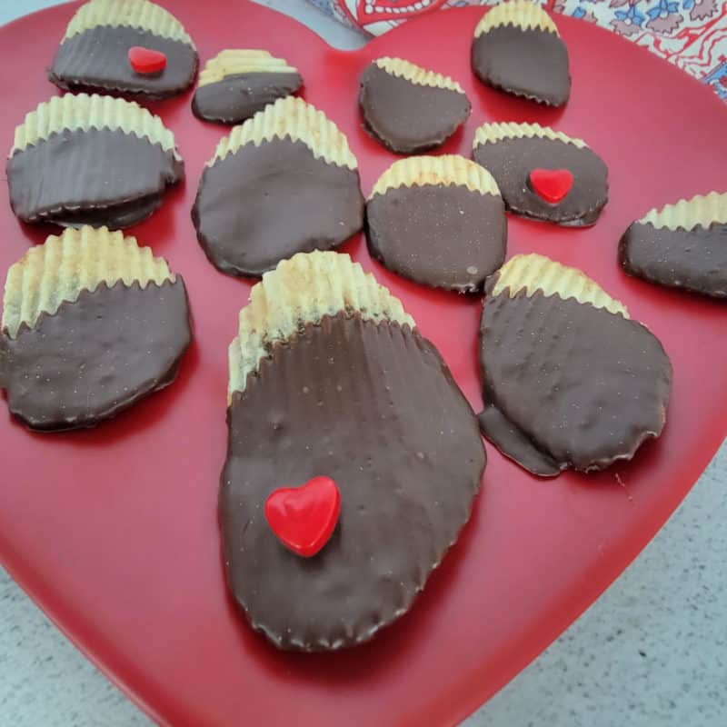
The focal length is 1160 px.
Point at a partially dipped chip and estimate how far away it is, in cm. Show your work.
Location: (350, 437)
Opposite edges: (336, 254), (342, 647)
Size in the image = √((342 − 336)² + (647 − 254)²) = 393 px
Physical size ≈ 6.8 cm
Depth = focal length × physical size / size in the image = 1160 × 6.8 / 393 = 20.1 cm
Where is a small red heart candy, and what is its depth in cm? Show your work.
Location: (304, 514)
Opposite edges: (281, 542), (333, 482)
Size in the image = √((333 − 281)² + (542 − 482)²) = 79 px
Physical size ≈ 1.3 cm
Depth = focal length × physical size / size in the image = 1160 × 1.3 / 79 = 19.1 cm
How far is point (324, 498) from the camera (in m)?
0.190
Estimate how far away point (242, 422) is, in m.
0.205
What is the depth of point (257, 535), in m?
0.192
